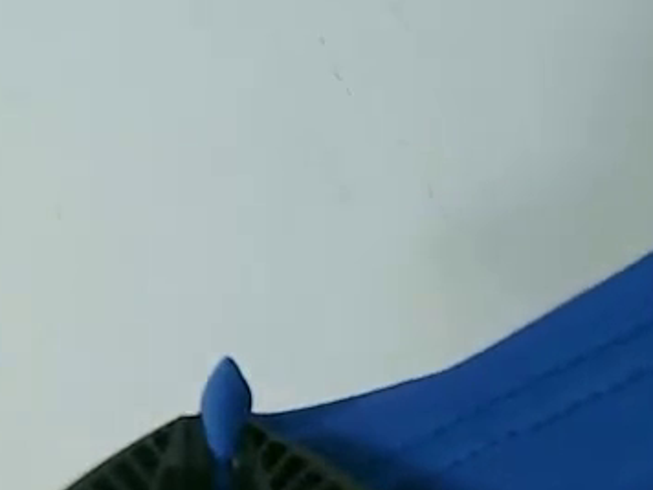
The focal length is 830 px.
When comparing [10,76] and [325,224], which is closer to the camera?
[10,76]

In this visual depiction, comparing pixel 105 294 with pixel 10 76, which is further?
pixel 105 294

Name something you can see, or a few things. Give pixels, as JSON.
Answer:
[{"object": "blue shirt", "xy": [597, 459]}]

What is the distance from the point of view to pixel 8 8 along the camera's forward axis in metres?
0.270

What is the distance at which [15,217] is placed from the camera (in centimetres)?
30.0

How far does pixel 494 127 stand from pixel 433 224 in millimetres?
43

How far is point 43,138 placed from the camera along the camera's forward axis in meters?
0.288

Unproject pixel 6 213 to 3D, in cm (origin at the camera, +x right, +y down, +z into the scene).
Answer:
(-11.8, -1.2, 29.9)

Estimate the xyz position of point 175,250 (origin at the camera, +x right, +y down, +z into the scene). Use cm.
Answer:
(-5.8, 0.2, 31.6)

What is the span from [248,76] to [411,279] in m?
0.106

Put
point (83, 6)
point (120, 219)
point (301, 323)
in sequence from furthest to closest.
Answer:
point (301, 323), point (120, 219), point (83, 6)

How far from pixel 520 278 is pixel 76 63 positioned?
0.190 meters

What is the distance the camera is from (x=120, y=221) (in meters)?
0.306

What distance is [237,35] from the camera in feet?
0.928

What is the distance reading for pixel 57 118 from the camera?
0.286 metres

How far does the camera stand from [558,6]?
11.55 inches

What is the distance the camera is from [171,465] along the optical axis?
0.374ft

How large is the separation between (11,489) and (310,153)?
204mm
